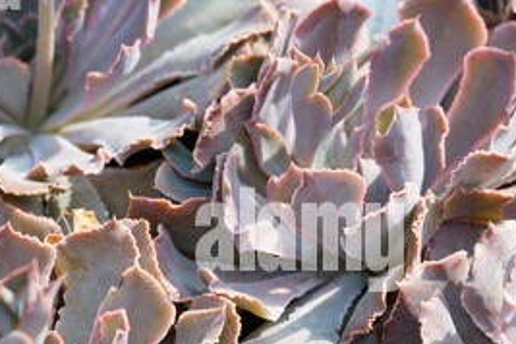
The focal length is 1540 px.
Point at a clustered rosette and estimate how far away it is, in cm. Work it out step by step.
Pixel: (350, 174)
Endpoints: (180, 298), (505, 51)
Size in pixels = √((505 - 180)² + (298 - 51)²) = 408 px
Actual size ≈ 14.4 cm
Distance = focal length · actual size / size in pixels = 1540 · 14.4 / 408 = 54.4 cm
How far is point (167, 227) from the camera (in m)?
0.55
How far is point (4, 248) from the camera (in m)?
0.51
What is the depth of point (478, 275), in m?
0.50
